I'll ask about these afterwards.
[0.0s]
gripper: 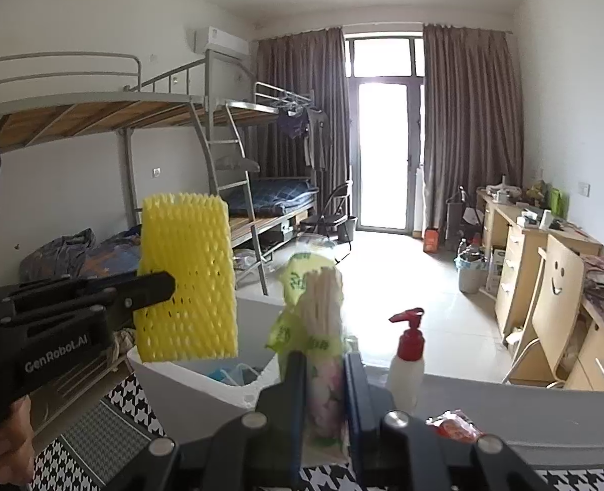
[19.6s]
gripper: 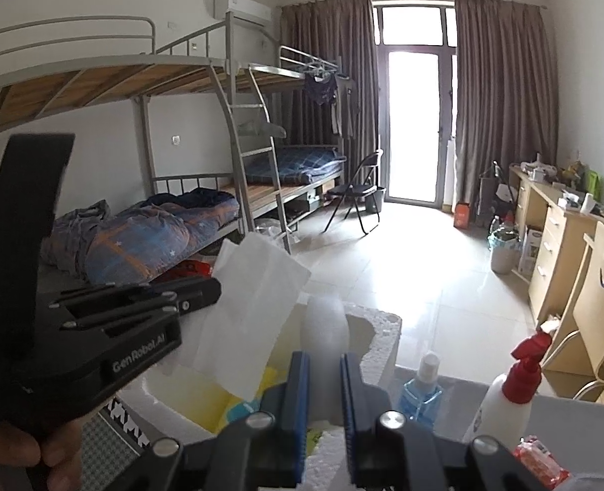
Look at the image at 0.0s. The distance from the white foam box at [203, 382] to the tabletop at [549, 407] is 0.49 m.
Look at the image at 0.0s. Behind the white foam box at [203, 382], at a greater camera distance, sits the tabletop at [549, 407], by 0.07 m.
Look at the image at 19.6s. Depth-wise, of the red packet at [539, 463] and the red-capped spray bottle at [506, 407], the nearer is the red-capped spray bottle.
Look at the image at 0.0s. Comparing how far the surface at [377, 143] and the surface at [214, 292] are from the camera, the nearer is the surface at [214, 292].
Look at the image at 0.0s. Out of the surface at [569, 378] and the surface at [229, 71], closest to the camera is the surface at [569, 378].
